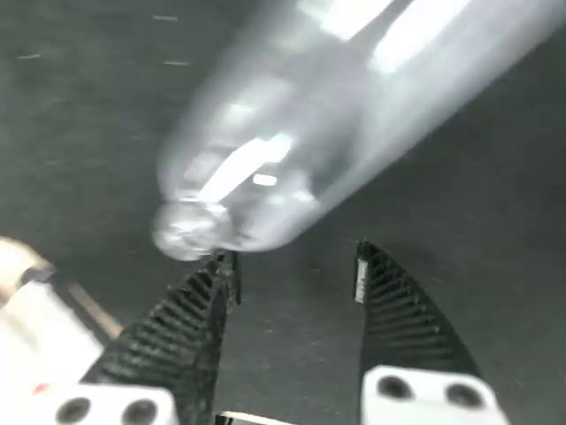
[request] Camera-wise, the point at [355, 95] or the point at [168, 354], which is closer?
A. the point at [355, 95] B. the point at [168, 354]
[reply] B.
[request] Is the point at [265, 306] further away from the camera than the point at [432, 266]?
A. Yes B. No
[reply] A.
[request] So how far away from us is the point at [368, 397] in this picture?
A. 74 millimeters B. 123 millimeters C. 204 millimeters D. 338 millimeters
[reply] A.
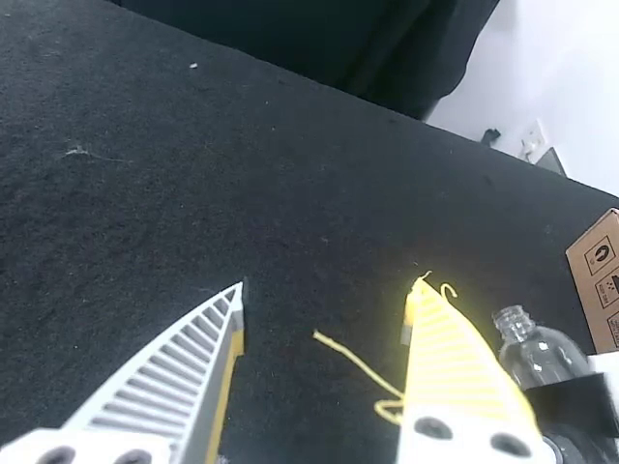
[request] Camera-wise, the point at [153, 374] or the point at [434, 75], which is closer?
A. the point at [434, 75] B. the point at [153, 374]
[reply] B.
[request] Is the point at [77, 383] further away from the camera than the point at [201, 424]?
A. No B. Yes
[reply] B.
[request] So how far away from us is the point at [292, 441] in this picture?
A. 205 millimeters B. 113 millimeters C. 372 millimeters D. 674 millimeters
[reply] A.
